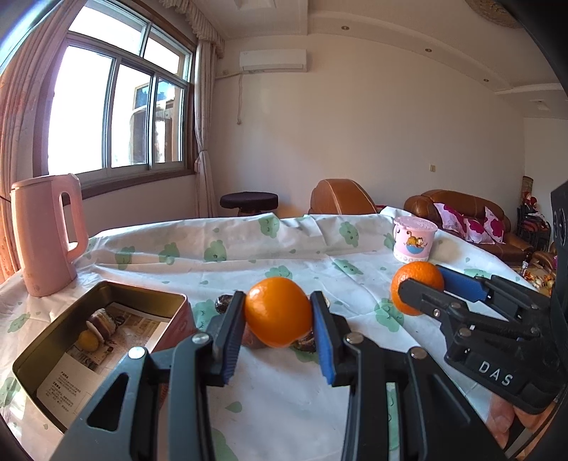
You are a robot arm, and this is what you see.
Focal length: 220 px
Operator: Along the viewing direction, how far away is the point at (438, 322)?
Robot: Somewhere near 22.1 centimeters.
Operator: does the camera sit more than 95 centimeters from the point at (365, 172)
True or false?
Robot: true
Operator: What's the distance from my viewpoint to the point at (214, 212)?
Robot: Approximately 240.1 centimeters.
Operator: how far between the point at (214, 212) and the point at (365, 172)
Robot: Close to 180.8 centimeters.
